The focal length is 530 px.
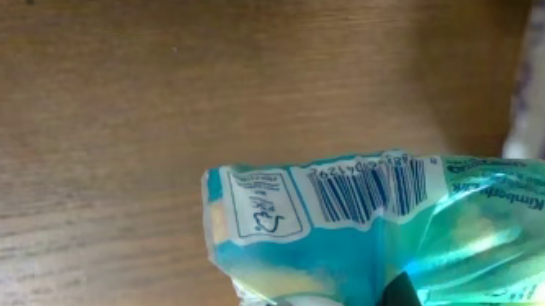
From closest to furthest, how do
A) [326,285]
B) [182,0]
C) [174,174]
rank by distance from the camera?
[326,285]
[182,0]
[174,174]

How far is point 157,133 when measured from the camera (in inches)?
7.45

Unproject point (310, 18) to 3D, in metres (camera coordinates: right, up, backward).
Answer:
(0.012, 0.043, -0.168)

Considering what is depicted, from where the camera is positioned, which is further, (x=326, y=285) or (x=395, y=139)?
(x=395, y=139)

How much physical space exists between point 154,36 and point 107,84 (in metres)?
0.02

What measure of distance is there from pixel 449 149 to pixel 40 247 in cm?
15.4

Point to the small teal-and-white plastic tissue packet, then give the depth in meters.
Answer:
(390, 247), 0.086 meters

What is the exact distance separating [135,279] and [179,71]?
85 millimetres

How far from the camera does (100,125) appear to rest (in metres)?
0.19

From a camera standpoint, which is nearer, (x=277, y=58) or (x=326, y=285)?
(x=326, y=285)

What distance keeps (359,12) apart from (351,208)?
0.10 meters

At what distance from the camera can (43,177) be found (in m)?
0.20

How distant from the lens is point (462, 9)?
16.2cm

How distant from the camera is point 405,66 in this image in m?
0.17

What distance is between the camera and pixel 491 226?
91 mm

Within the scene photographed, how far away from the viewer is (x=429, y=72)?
17.2cm

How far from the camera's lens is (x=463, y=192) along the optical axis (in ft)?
0.30

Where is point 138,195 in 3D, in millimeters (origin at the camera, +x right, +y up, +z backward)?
(-47, -15, -200)
